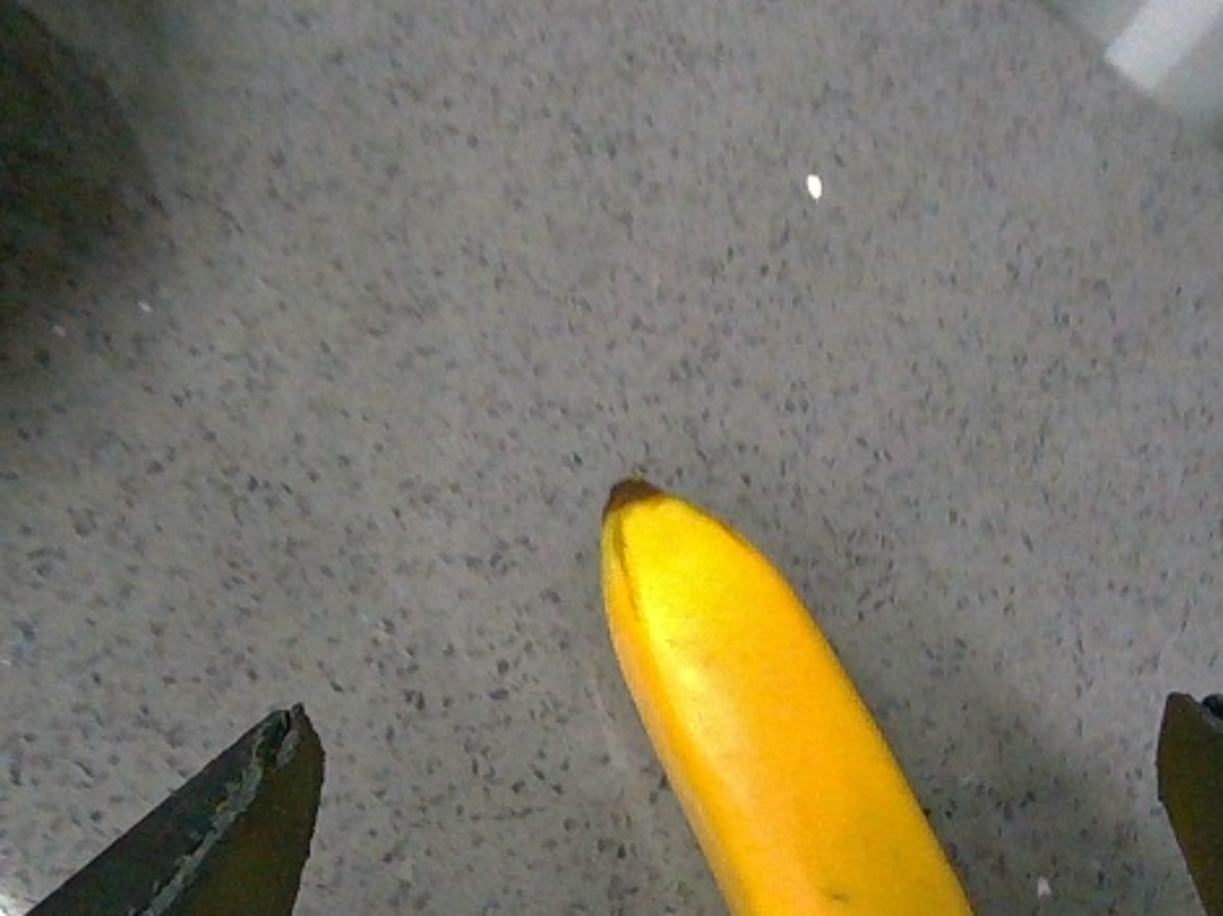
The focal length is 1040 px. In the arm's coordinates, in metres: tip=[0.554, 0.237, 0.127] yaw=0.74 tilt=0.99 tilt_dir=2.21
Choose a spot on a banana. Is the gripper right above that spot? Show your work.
Banana: at (794, 799)
Where the gripper would land: (581, 850)
Error right in the picture ≈ 0.027 m
Error up in the picture ≈ 0.004 m
Picture right, in the arm's axes = (cos(yaw), sin(yaw)) = (cos(0.74), sin(0.74)) = (0.738, 0.674)
Picture up, in the arm's axes = (-sin(yaw), cos(yaw)) = (-0.674, 0.738)
Move = error right * picture right + error up * picture up = 0.027 * (0.738, 0.674) + 0.004 * (-0.674, 0.738) = (0.017, 0.021) m
New position = tip + move = (0.554, 0.237) + (0.017, 0.021) = (0.571, 0.258) m
Length of the move = sqrt(0.017^2 + 0.021^2) = 0.027 m
Lined up (within 0.02 m)? 0.027 >= 0.02, so no
